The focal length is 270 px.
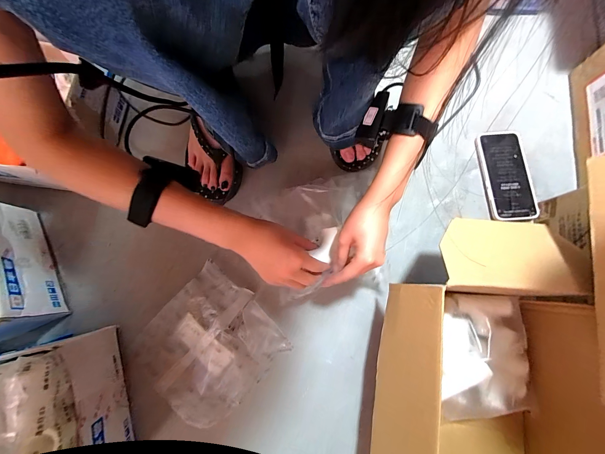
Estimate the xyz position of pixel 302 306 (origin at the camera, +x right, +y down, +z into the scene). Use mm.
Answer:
(0, 132, 455)

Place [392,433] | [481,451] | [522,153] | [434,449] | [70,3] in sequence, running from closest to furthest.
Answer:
[70,3]
[434,449]
[392,433]
[481,451]
[522,153]

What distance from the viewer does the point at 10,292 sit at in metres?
0.37

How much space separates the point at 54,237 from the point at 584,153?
3.105 ft

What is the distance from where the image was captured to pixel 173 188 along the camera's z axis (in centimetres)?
31.8

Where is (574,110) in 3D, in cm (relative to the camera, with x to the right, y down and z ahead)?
(50.5, -21.7, 50.5)

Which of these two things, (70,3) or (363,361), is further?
(363,361)

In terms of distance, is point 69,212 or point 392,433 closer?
point 392,433

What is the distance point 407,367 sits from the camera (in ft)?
1.07

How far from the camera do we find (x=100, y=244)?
1.568ft

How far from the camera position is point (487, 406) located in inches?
14.86

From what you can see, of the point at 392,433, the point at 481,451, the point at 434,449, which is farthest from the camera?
the point at 481,451

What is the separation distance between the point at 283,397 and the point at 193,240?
0.993 feet

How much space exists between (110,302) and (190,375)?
18.7 centimetres

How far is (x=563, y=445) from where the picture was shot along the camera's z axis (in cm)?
35.5

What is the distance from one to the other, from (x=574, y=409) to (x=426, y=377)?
23.2 centimetres

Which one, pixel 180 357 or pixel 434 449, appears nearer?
pixel 434 449

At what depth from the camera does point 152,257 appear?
19.03 inches

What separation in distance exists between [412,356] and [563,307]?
0.773 feet

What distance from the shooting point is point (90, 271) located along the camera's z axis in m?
0.47

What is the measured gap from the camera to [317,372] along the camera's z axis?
436 millimetres

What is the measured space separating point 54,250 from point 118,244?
4.25 inches

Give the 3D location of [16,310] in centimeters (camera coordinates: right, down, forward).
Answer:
(-38.7, 11.2, 36.9)
